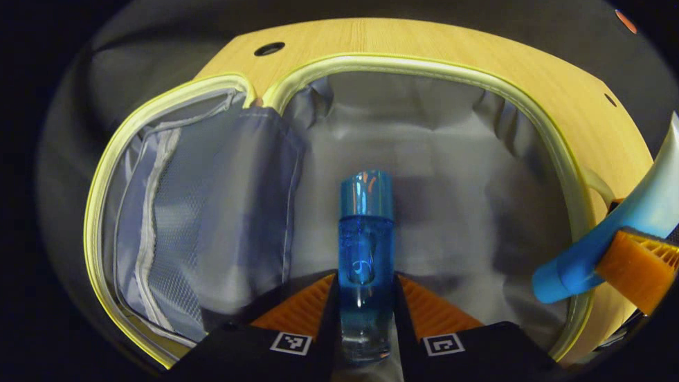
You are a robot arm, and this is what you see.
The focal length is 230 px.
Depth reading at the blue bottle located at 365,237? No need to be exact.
130 mm
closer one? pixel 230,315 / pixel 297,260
pixel 230,315
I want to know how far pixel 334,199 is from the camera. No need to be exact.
185 mm
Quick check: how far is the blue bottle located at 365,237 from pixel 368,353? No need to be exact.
94 mm
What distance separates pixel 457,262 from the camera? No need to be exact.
157 mm
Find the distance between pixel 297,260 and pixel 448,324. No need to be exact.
124 mm
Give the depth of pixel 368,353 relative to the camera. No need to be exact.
108 mm
